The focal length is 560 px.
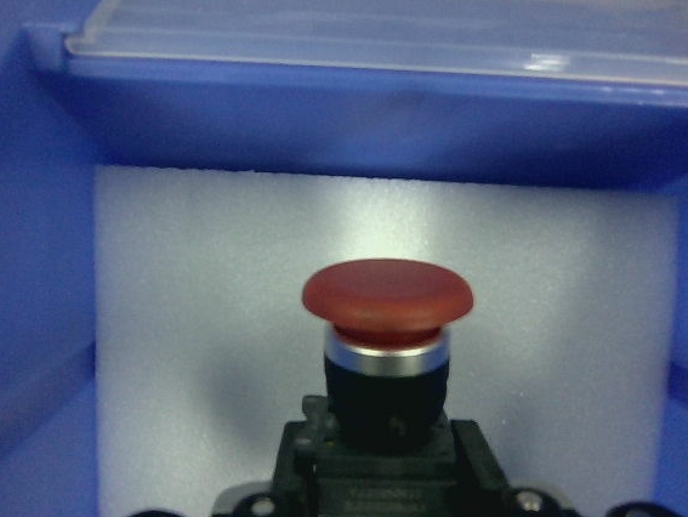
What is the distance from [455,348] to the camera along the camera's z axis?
17.6cm

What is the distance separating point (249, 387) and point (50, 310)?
62 millimetres

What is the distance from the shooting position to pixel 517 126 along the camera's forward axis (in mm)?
144

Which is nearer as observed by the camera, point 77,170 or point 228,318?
point 77,170

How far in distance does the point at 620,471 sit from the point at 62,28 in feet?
0.661

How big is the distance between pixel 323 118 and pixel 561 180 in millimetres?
77

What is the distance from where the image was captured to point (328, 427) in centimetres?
14.1

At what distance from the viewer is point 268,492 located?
0.120 metres

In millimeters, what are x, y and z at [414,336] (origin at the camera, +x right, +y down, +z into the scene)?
(17, 19, 134)

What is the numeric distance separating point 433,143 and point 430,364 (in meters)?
0.059

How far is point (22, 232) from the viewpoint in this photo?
0.125 m

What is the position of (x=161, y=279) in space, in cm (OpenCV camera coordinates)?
(-5.5, 0.6, 16.9)

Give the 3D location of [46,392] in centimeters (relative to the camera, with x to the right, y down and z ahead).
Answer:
(-7.5, 3.4, 14.1)

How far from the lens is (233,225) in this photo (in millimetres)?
168

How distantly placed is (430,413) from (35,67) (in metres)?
0.120

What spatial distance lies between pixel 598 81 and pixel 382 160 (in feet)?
0.192

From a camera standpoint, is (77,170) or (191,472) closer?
(77,170)

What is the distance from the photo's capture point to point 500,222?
0.171m

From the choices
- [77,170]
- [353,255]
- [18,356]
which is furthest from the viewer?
[353,255]

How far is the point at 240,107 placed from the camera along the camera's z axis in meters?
0.137

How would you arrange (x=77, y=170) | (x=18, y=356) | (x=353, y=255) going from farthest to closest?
(x=353, y=255) → (x=77, y=170) → (x=18, y=356)

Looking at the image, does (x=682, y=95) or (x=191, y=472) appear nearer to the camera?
(x=682, y=95)

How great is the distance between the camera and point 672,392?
17.5cm
